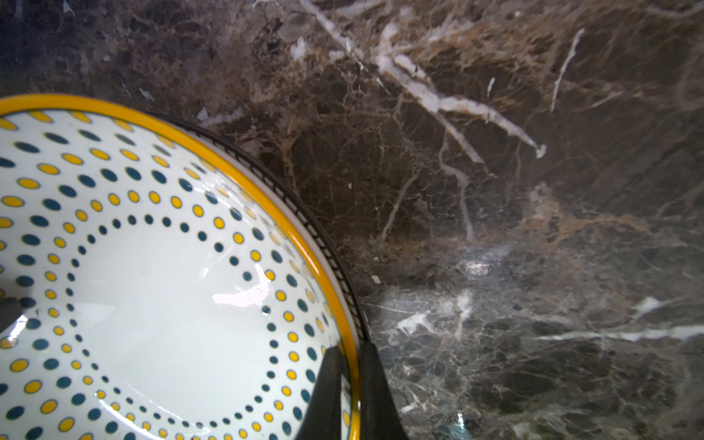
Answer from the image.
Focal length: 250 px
### With respect to the gripper, is the dotted plate near (152, 285) located on the left or on the right?
Left.

### How far in front of the tool tip does the dotted plate near (152, 285) sit along the gripper's axis, ignoring sideways offset in m? Roughly is fine.
0.04m in the pointing direction.

